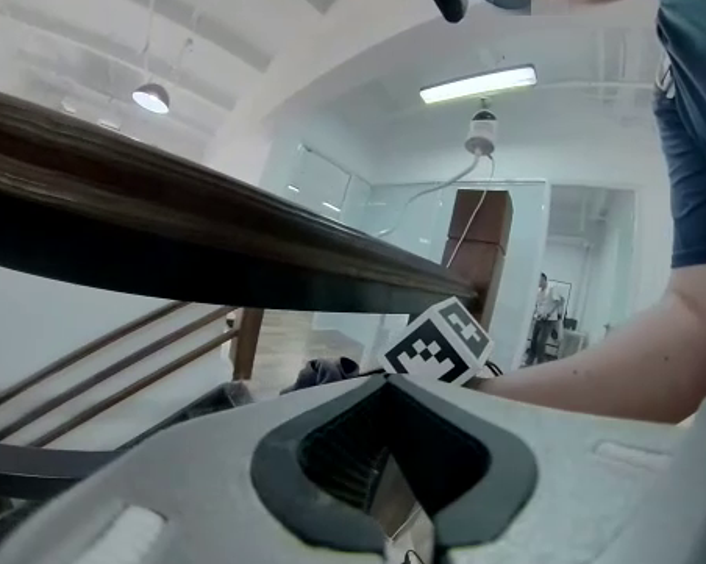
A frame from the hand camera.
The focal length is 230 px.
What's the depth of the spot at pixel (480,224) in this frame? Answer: 52.4 centimeters
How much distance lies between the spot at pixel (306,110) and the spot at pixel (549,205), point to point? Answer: 245.5 centimeters
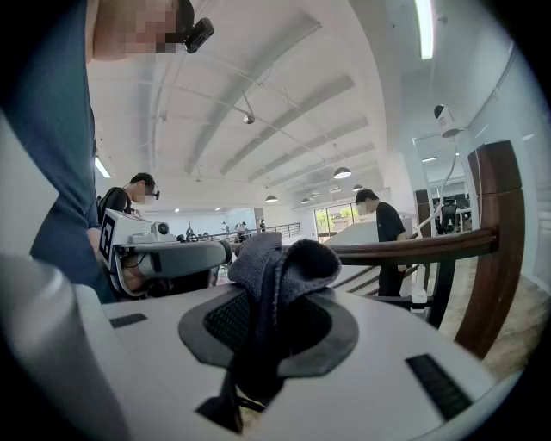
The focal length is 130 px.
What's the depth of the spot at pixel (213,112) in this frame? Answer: 234.0 centimeters
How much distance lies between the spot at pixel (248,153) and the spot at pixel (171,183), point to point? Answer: 334.5 centimeters
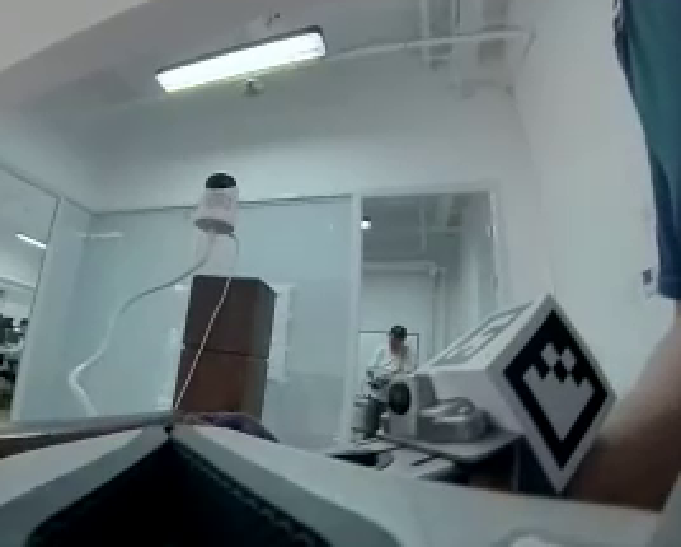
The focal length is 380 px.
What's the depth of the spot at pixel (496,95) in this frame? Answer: 283.9 centimeters
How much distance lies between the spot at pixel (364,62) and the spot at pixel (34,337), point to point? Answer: 373.3 centimeters
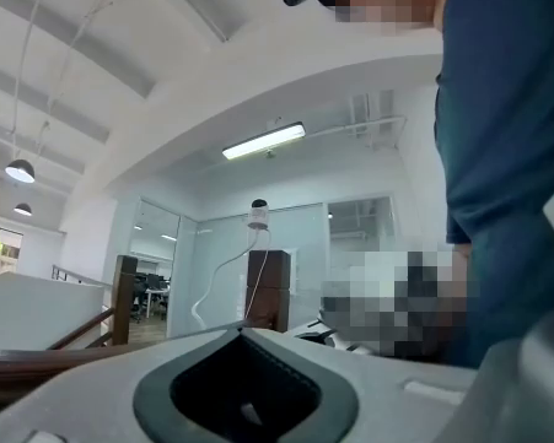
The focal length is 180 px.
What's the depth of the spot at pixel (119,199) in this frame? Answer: 210.9 centimeters
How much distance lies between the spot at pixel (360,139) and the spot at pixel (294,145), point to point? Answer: 111.8 centimeters
